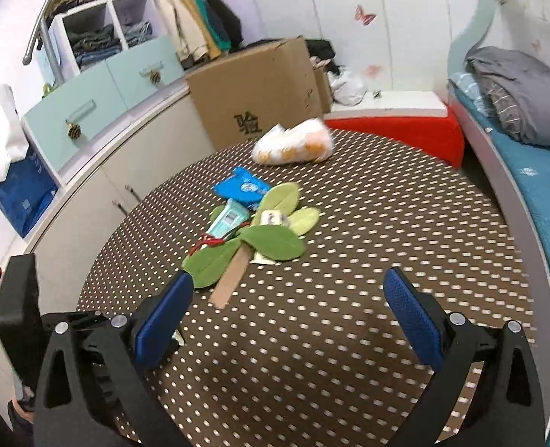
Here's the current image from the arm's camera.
Query: Estimate how far from the lens the green felt leaves at (271, 242) is. Answer in a sentence.
Result: From where the picture was taken, the green felt leaves at (271, 242) are about 22.1 cm away.
Query: Estimate how far from the lens the spot at (146, 85) is. Answer in a sentence.
Result: From where the picture was taken, the spot at (146, 85) is about 73.5 cm away.
Query: Estimate how far from the lens the spot at (303, 403) is. Answer in a sentence.
Result: From where the picture was taken, the spot at (303, 403) is about 13.1 cm away.
Query: Estimate how far from the lens the spot at (298, 129) is. Answer in a sentence.
Result: From where the picture was taken, the spot at (298, 129) is about 28.8 cm away.
Query: Estimate how far from the lens the spot at (380, 226) is. Answer in a sentence.
Result: From where the picture was taken, the spot at (380, 226) is about 21.1 cm away.
